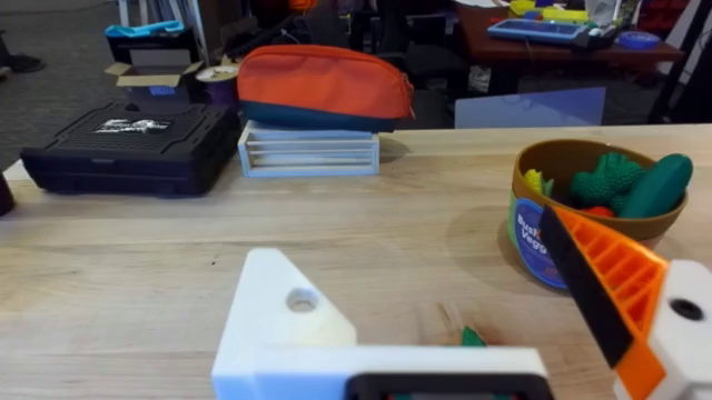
Looking at this photo, is the surface at (x=640, y=237) or the surface at (x=203, y=61) farther from where the picture was taken?
Options: the surface at (x=640, y=237) | the surface at (x=203, y=61)

the surface at (x=203, y=61)

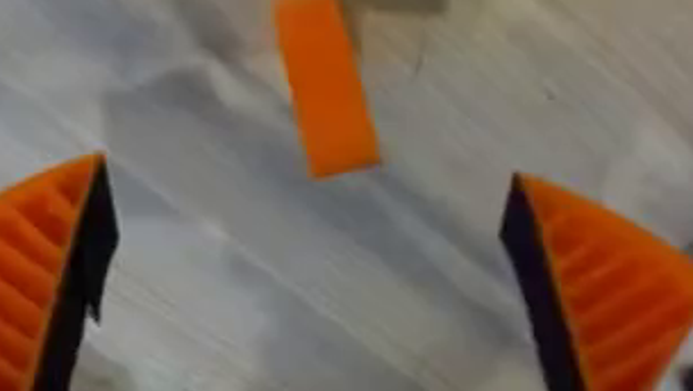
Looking at this photo, is the surface at (x=623, y=55) or the surface at (x=314, y=105) farther from where the picture was taken?
Options: the surface at (x=314, y=105) | the surface at (x=623, y=55)

the surface at (x=623, y=55)

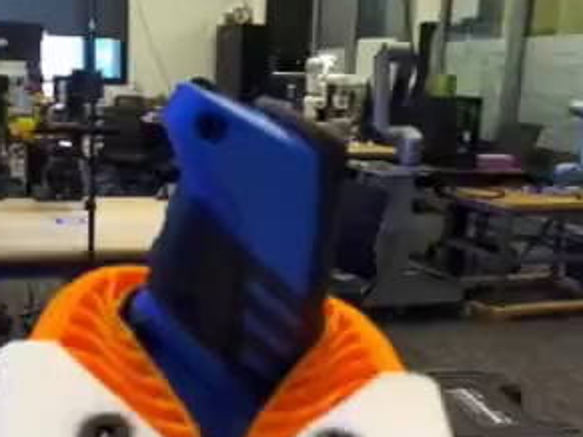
Looking at this photo, is the surface at (x=45, y=101) or the surface at (x=559, y=397) farther from where the picture was taken?
Options: the surface at (x=559, y=397) | the surface at (x=45, y=101)

the surface at (x=45, y=101)

